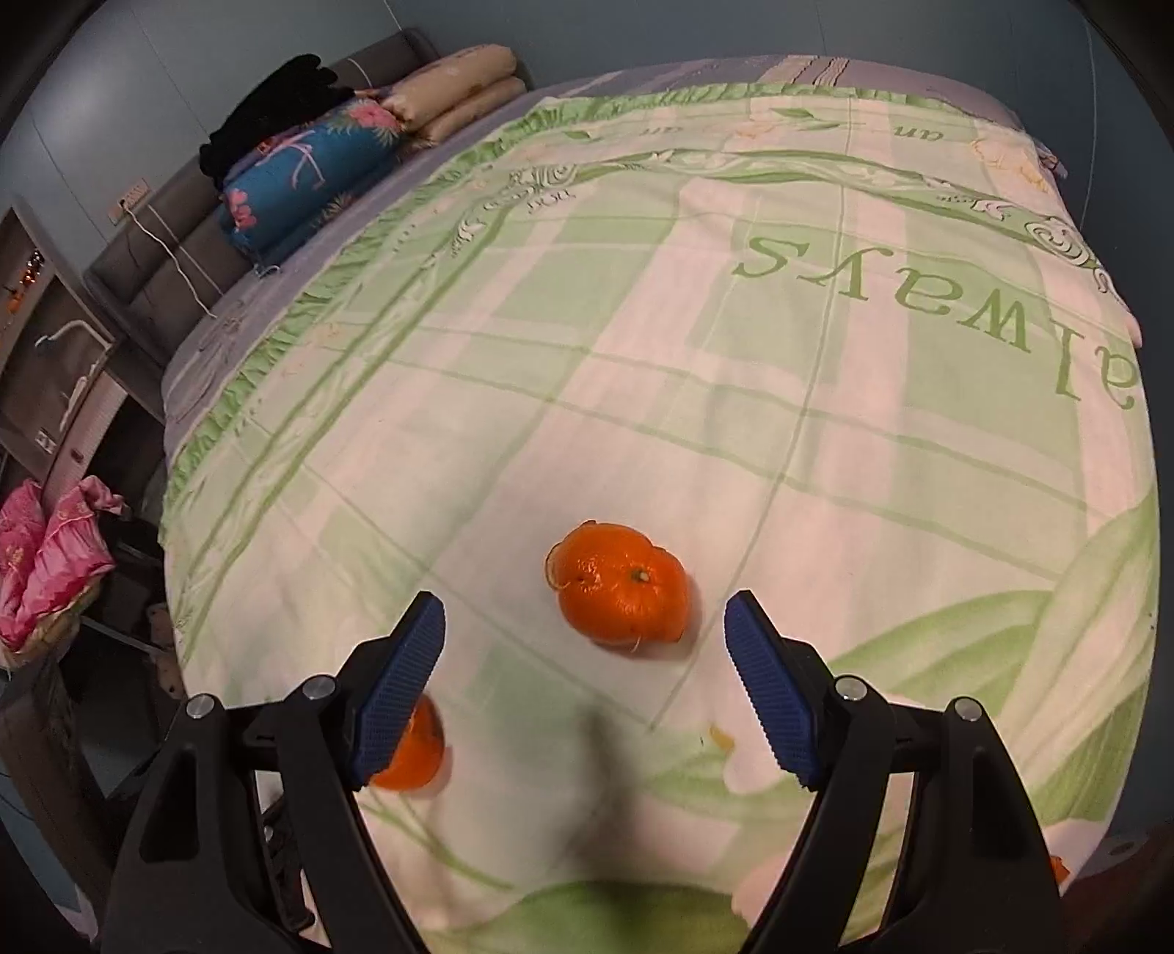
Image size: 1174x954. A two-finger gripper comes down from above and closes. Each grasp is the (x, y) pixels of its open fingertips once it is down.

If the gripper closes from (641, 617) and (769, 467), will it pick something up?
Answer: No

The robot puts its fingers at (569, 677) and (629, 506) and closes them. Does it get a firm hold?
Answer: Yes

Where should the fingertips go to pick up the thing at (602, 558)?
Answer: [[588, 666], [651, 525]]

